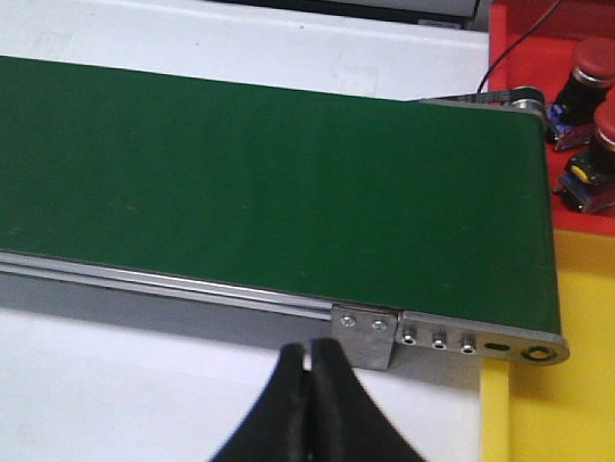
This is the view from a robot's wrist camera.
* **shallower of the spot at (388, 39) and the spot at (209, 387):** the spot at (209, 387)
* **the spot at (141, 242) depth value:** 298 millimeters
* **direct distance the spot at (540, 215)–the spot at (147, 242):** 213 millimeters
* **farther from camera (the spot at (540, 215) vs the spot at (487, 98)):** the spot at (487, 98)
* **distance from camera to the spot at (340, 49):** 501 millimeters
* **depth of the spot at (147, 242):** 298 millimeters
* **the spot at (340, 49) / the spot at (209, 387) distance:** 319 millimeters
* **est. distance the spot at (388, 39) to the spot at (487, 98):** 171 millimeters
